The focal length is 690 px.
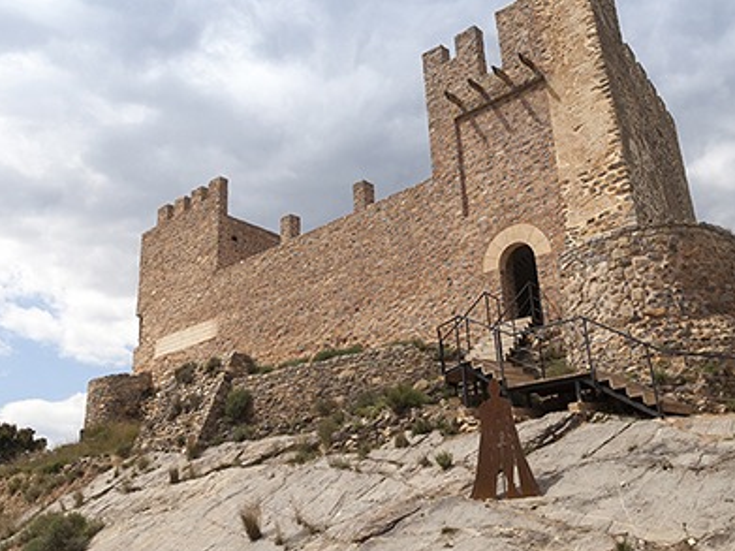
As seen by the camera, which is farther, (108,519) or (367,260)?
(367,260)

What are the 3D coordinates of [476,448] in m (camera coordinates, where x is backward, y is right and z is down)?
(-10.70, 1.69, 2.66)

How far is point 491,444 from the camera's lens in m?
8.91

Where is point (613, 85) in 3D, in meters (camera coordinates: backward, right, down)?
(-15.34, 5.67, -4.37)

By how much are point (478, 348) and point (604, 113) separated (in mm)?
5953

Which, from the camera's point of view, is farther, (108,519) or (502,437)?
(108,519)

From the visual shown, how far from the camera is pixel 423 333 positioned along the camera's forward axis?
17701 mm

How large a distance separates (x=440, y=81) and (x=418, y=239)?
175 inches

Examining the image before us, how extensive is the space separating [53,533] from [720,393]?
39.0 ft

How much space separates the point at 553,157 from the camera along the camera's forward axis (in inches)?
624

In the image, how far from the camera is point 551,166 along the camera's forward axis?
623 inches

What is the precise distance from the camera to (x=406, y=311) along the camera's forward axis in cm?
1837

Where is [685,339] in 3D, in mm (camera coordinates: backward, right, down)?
(-11608, 5465, 1098)

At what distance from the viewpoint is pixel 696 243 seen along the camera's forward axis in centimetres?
1242

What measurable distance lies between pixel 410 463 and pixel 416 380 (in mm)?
3606

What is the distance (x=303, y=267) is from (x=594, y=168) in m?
10.0

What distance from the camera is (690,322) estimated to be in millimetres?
11756

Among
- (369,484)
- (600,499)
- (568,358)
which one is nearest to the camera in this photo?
(600,499)

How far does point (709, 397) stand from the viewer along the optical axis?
421 inches

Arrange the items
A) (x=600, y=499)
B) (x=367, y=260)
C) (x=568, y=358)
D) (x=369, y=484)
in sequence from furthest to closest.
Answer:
(x=367, y=260), (x=568, y=358), (x=369, y=484), (x=600, y=499)

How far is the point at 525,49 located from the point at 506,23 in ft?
3.71

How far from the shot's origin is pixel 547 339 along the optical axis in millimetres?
14635

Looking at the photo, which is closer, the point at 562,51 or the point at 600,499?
the point at 600,499
